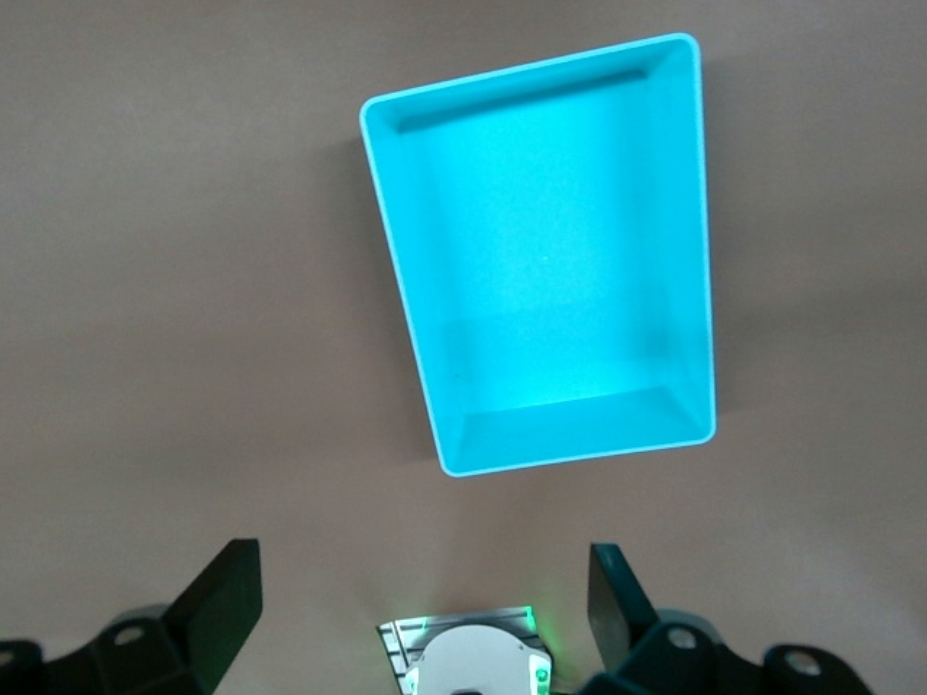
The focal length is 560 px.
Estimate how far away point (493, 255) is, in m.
0.535
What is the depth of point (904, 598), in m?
0.651
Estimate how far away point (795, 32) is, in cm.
45.7
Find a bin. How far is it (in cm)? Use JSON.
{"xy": [543, 261], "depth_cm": 53.4}
